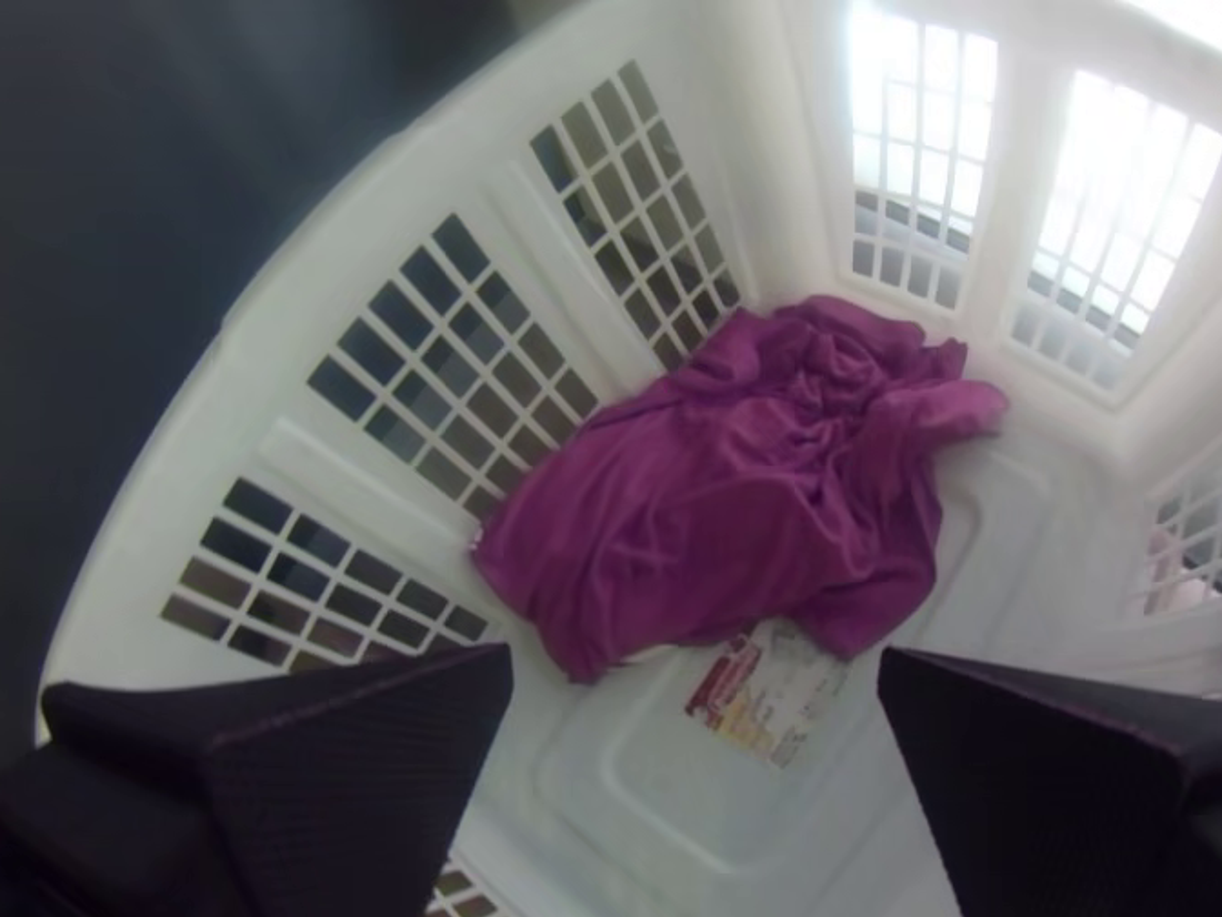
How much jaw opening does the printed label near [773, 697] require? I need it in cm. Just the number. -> 6
